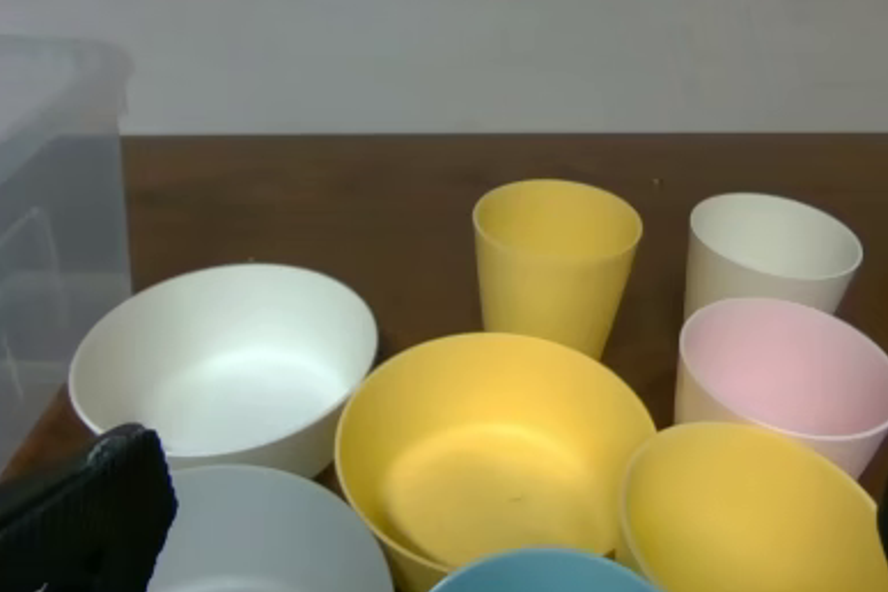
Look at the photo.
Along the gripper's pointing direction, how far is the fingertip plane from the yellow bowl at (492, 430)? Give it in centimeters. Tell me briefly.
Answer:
19.3cm ahead.
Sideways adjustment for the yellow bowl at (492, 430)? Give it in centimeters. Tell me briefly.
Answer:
Around 1.1cm left.
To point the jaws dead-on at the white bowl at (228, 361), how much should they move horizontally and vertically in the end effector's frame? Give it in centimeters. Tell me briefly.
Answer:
It's 13.8cm left and 13.6cm down in the gripper's frame.
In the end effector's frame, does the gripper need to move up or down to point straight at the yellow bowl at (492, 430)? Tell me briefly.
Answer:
Move the gripper down.
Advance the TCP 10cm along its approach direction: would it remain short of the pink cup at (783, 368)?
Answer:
Yes.
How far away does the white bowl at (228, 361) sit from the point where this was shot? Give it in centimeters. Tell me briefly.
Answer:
35.6cm, roughly.
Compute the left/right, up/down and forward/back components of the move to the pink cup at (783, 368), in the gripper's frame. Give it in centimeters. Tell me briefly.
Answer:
The gripper should go 11.0cm right, 11.0cm down and 18.4cm forward.
